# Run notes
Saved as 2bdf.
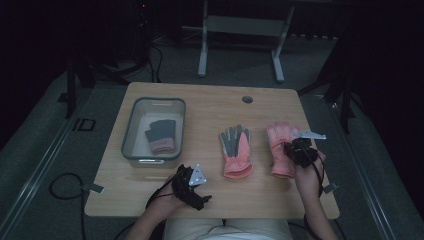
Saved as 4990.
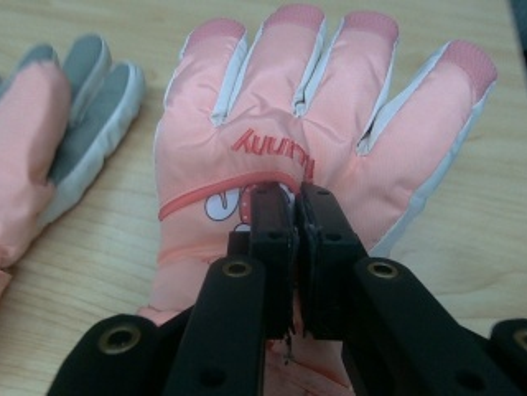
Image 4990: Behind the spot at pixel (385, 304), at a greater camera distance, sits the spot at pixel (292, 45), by 11 cm.
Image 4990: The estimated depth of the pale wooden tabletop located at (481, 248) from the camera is 21 cm.
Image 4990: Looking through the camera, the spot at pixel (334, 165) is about 13 cm away.
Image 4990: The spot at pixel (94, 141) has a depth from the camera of 20 cm.
